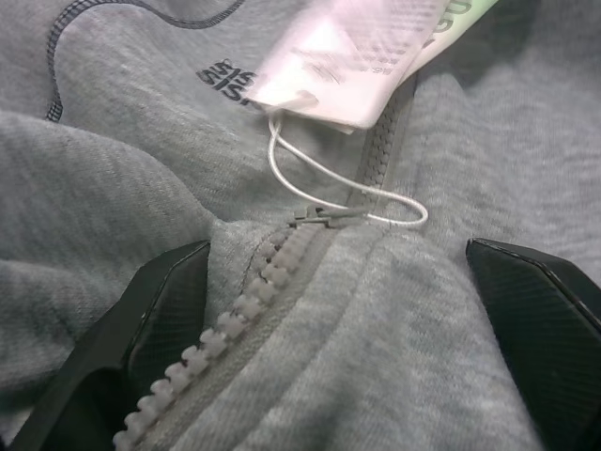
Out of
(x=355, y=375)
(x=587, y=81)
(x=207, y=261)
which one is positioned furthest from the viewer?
(x=587, y=81)

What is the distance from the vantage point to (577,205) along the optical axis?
10.8 cm

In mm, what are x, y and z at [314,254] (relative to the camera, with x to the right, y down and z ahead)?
(3, 6, 79)

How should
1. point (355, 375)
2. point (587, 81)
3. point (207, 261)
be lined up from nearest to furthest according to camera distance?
1. point (355, 375)
2. point (207, 261)
3. point (587, 81)

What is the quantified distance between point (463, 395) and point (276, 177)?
2.73 inches

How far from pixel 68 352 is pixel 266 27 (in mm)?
134

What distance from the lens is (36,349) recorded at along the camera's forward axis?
0.067 meters

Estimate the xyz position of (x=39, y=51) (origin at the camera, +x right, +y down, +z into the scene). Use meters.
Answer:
(-0.075, -0.051, 0.105)

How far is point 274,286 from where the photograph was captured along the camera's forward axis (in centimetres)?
7.1

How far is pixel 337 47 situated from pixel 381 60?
0.015 meters

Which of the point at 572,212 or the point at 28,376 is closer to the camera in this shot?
the point at 28,376

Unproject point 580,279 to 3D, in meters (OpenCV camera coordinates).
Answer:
(0.053, 0.010, 0.069)

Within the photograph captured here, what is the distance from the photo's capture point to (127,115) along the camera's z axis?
10.0 centimetres

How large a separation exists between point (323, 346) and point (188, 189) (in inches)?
2.07

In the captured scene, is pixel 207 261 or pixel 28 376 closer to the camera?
pixel 28 376

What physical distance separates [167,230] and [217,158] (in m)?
0.024

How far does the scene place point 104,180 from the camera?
8.2 cm

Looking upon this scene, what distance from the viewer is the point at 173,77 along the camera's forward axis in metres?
0.111

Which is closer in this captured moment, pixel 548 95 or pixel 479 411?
pixel 479 411

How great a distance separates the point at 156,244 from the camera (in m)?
0.089

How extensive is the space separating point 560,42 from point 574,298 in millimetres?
117

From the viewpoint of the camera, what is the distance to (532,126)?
0.123 metres

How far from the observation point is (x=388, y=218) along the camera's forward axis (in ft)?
0.332
